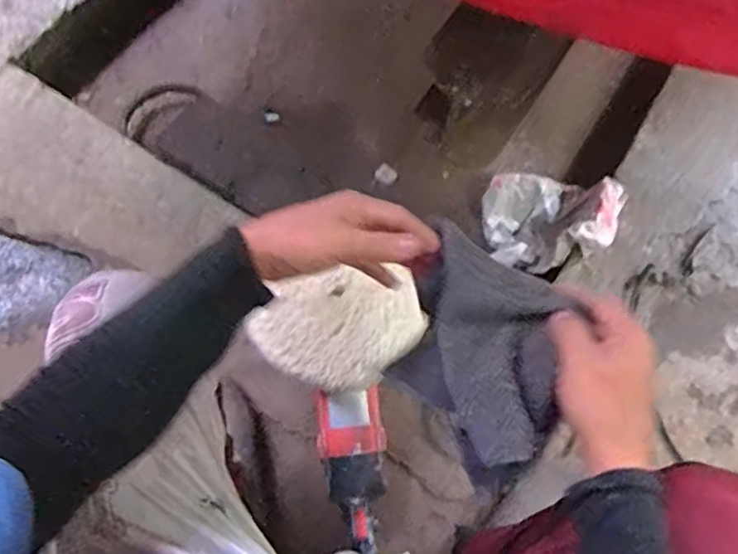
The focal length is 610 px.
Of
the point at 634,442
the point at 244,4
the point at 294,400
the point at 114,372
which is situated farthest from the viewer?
the point at 244,4

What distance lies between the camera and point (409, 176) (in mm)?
1191

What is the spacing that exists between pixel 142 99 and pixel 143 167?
249 mm

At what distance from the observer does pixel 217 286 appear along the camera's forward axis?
0.47 metres

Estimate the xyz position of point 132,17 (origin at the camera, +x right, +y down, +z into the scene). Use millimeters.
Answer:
(-501, -551, 1303)

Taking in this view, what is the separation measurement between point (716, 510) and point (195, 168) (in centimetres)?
90.4

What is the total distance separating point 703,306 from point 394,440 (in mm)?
542

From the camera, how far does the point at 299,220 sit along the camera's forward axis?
0.46m

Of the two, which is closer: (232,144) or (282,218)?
(282,218)

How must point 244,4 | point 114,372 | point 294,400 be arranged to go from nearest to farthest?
1. point 114,372
2. point 294,400
3. point 244,4

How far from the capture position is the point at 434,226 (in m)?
0.50

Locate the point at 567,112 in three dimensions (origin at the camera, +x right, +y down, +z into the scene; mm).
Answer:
(401, -332, 1240)

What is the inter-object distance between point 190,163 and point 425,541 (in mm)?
727

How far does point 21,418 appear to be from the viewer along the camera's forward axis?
15.91 inches

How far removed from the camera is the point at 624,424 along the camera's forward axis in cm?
38.8

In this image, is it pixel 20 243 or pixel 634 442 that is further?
pixel 20 243

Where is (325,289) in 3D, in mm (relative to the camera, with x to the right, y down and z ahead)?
(-55, 15, 769)

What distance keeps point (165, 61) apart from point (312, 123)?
327 millimetres

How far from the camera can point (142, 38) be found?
51.31 inches

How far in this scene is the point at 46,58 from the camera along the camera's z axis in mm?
1217

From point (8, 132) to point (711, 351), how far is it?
48.00 inches

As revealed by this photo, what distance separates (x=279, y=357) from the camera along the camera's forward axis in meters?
0.75
